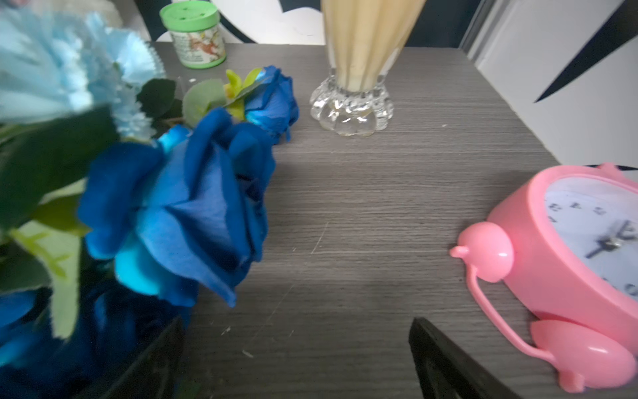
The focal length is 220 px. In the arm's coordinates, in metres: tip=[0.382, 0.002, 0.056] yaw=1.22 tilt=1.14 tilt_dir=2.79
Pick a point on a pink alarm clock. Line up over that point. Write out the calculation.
Pink alarm clock: at (555, 241)
Spot straight below the gripper: (308, 344)
Error right in the image ~ 0.134 m
Error up in the image ~ 0.041 m
Image right, in the arm's axes = (cos(yaw), sin(yaw)) = (cos(1.22), sin(1.22)) = (0.344, 0.939)
Image up, in the arm's axes = (-sin(yaw), cos(yaw)) = (-0.939, 0.344)
Move = error right * image right + error up * image up = 0.134 * (0.344, 0.939) + 0.041 * (-0.939, 0.344) = (0.008, 0.140) m
Goal = tip + move = (0.382, 0.002) + (0.008, 0.140) = (0.390, 0.142) m
Length of the move = sqrt(0.008**2 + 0.140**2) = 0.140 m
Lined up before the move (within 0.02 m)? 0.140 >= 0.02, so no
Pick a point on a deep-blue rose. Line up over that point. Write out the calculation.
Deep-blue rose: at (171, 209)
Spot straight below the gripper: (308, 344)
Error right in the image ~ -0.046 m
Error up in the image ~ 0.024 m
Image right, in the arm's axes = (cos(yaw), sin(yaw)) = (cos(1.22), sin(1.22)) = (0.344, 0.939)
Image up, in the arm's axes = (-sin(yaw), cos(yaw)) = (-0.939, 0.344)
Move = error right * image right + error up * image up = -0.046 * (0.344, 0.939) + 0.024 * (-0.939, 0.344) = (-0.038, -0.035) m
Goal = tip + move = (0.382, 0.002) + (-0.038, -0.035) = (0.344, -0.033) m
Length of the move = sqrt((-0.038)**2 + (-0.035)**2) = 0.052 m
Lined up before the move (within 0.02 m)? 0.052 >= 0.02, so no
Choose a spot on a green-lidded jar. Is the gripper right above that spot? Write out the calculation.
Green-lidded jar: at (189, 18)
Spot straight below the gripper: (308, 344)
Error right in the image ~ -0.143 m
Error up in the image ~ 0.307 m
Image right, in the arm's axes = (cos(yaw), sin(yaw)) = (cos(1.22), sin(1.22)) = (0.344, 0.939)
Image up, in the arm's axes = (-sin(yaw), cos(yaw)) = (-0.939, 0.344)
Move = error right * image right + error up * image up = -0.143 * (0.344, 0.939) + 0.307 * (-0.939, 0.344) = (-0.337, -0.029) m
Goal = tip + move = (0.382, 0.002) + (-0.337, -0.029) = (0.045, -0.027) m
Length of the move = sqrt((-0.337)**2 + (-0.029)**2) = 0.338 m
Lined up (within 0.02 m)? 0.338 >= 0.02, so no
